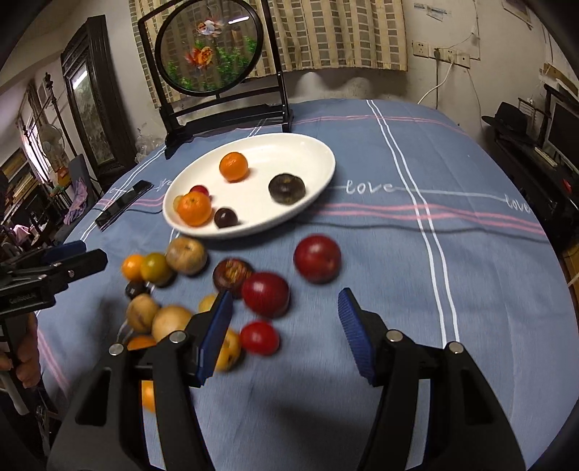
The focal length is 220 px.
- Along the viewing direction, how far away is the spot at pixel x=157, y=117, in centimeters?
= 119.0
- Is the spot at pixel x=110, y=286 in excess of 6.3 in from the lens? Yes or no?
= Yes.
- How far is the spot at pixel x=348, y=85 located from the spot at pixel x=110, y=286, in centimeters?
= 118.7
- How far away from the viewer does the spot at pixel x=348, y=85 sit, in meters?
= 0.892
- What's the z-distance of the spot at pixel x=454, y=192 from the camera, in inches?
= 9.0
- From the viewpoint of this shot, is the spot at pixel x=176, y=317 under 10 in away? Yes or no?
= Yes.
